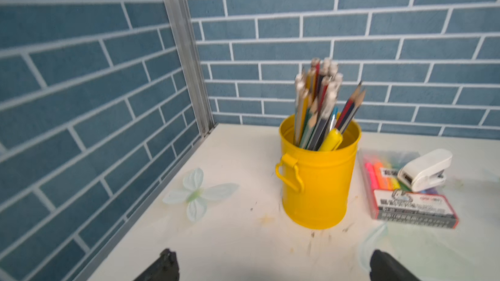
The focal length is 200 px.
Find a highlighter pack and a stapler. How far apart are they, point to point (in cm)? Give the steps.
Highlighter pack: pixel (411, 202), depth: about 26.7 cm
Stapler: pixel (425, 169), depth: about 26.9 cm
Gap in the image plane: about 4.4 cm
Depth gap = 26.9 - 26.7 = 0.2 cm
Distance = sqrt(gap in the image plane^2 + depth gap^2) = sqrt(4.4^2 + 0.2^2) = 4.4 cm
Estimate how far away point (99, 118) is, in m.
0.296
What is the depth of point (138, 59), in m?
0.353
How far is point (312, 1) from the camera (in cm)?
34.3
